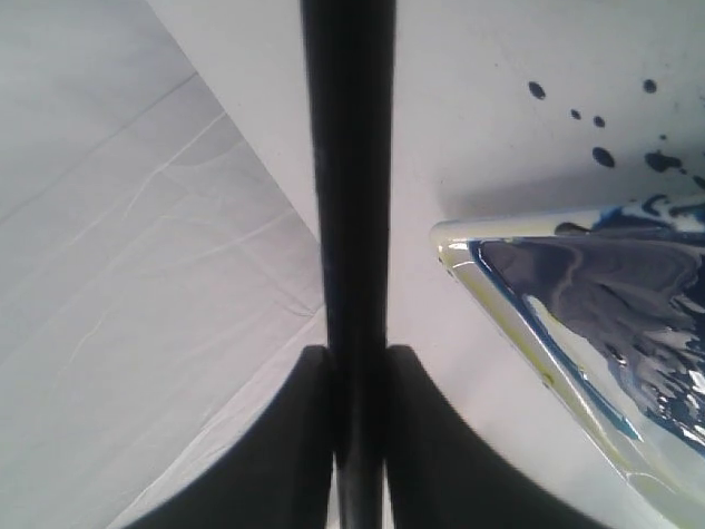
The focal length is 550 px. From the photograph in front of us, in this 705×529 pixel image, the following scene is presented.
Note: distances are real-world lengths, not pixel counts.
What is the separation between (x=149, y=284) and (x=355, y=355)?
55.0cm

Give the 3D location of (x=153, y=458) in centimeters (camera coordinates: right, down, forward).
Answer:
(-25.7, 24.9, 72.4)

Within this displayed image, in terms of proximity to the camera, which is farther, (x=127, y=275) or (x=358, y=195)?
(x=127, y=275)

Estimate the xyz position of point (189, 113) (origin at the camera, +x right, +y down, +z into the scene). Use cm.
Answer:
(-16.2, -15.1, 53.9)

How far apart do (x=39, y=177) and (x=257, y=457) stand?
19.61 inches

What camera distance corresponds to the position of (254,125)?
0.447 m

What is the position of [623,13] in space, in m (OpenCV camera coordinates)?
(0.049, -0.046, 0.099)

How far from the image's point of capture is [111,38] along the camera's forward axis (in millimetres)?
467

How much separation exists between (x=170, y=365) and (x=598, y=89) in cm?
63.8

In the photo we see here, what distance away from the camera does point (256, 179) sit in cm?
62.2

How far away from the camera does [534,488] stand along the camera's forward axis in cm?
7.0

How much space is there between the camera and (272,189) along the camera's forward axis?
0.643 meters

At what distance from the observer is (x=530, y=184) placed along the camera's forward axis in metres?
0.167

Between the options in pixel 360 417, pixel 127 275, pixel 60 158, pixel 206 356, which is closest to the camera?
pixel 360 417

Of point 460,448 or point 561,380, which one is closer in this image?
point 460,448

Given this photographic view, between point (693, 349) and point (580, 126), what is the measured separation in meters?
0.076

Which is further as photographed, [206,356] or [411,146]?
[206,356]

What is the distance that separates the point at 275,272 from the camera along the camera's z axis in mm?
705

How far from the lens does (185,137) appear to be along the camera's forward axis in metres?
0.548

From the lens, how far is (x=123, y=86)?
49.2 centimetres

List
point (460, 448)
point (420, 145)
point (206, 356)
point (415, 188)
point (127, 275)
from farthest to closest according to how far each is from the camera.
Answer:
1. point (206, 356)
2. point (127, 275)
3. point (415, 188)
4. point (420, 145)
5. point (460, 448)

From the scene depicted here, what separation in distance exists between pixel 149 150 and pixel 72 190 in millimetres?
79

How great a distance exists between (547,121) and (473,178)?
5.7 cm
